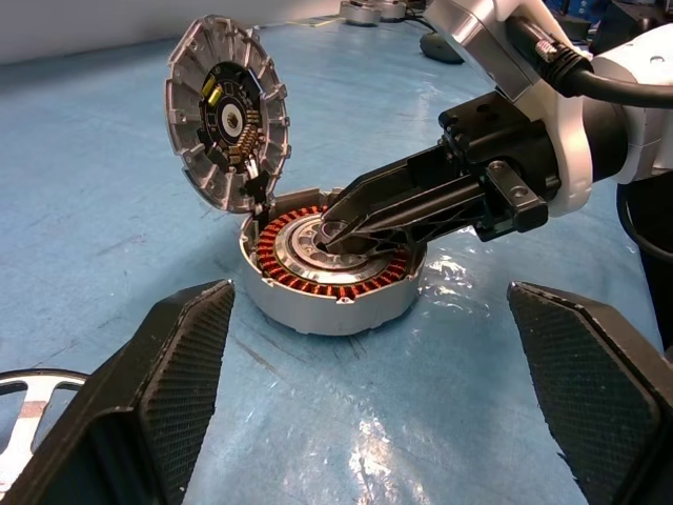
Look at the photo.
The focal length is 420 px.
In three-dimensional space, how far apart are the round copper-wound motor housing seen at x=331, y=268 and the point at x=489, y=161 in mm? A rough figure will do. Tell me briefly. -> The distance is about 83 mm.
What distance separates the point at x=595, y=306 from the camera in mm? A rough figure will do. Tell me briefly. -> 77 mm.
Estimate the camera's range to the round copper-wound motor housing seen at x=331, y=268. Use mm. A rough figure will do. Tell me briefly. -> Looks like 194 mm.
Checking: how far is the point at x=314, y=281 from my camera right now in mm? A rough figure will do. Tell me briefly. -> The depth is 189 mm.
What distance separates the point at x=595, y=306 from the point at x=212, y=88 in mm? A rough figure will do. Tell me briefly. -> It comes to 175 mm.
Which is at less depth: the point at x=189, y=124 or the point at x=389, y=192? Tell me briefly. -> The point at x=189, y=124 is closer.
